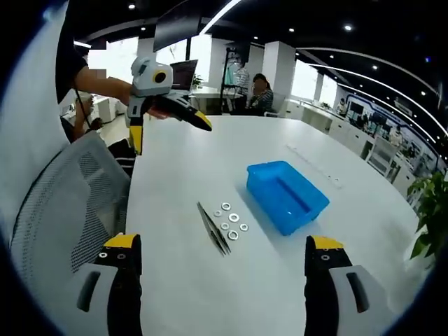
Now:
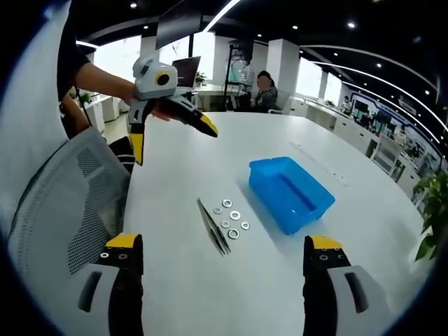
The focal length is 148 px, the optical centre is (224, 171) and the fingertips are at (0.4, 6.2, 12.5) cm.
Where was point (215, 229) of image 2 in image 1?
[216, 231]
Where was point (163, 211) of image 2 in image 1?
[163, 213]
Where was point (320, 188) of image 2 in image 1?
[315, 191]
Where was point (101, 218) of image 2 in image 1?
[101, 220]
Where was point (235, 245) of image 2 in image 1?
[235, 246]
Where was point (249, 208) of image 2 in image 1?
[247, 211]
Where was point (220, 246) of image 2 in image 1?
[220, 246]
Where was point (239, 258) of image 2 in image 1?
[238, 258]
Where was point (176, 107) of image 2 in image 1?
[172, 104]
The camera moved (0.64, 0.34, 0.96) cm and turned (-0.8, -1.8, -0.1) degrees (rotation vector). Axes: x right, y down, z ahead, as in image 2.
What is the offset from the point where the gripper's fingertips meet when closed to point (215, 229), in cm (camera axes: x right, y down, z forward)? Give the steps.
In image 1: (216, 231)
Lens distortion: small
Corrected for the turn = (216, 231) rotated by (0.8, 1.8, 0.1) degrees = (221, 229)
Parallax in x = 221 - 215 = 6 px, too small to triangulate
Depth by eye: about 23.0 cm
Right of the camera: about -1.5 cm
Down from the camera: about 9.6 cm
Offset = (right, down, depth) - fingertips = (-1.5, 9.6, 23.0) - (0.4, 6.2, 12.5) = (-1.9, 3.4, 10.5) cm
If I closed now, would that point be between the fingertips? no
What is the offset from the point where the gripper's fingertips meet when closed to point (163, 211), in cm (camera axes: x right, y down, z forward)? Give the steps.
In image 1: (163, 213)
Lens distortion: small
Corrected for the turn = (163, 213) rotated by (0.8, 1.8, 0.1) degrees = (169, 210)
Parallax in x = 169 - 163 = 6 px, too small to triangulate
Depth by eye: about 24.7 cm
Right of the camera: about -11.2 cm
Down from the camera: about 7.3 cm
Offset = (right, down, depth) - fingertips = (-11.2, 7.3, 24.7) - (0.4, 6.2, 12.5) = (-11.6, 1.1, 12.2) cm
If I closed now, would that point be between the fingertips? no
